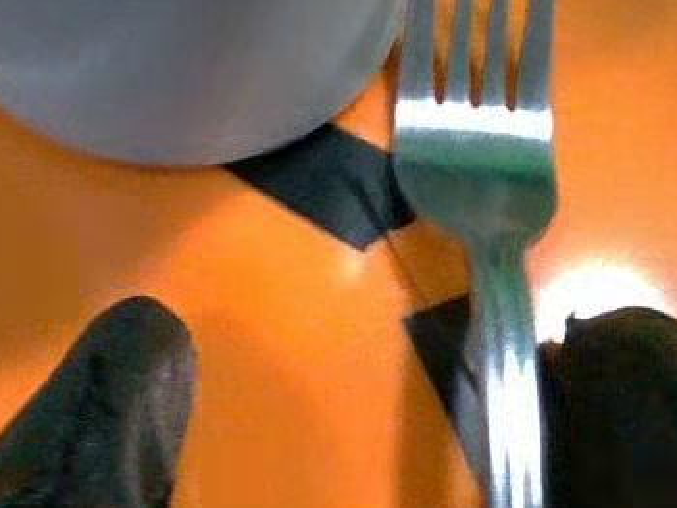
Input: distance the fork near column 489, row 212 and pixel column 249, row 108
Give it in centimetres. Reply in plain English.
Output: Roughly 3.7 centimetres in a straight line.
Input: distance pixel column 154, row 270 and pixel column 202, row 233
Give it in centimetres. Reply in plain English.
Output: Roughly 0.9 centimetres in a straight line.
Input: distance pixel column 441, row 441 and pixel column 50, row 97
Give it in centimetres. Reply in plain English.
Output: Roughly 6.9 centimetres in a straight line.
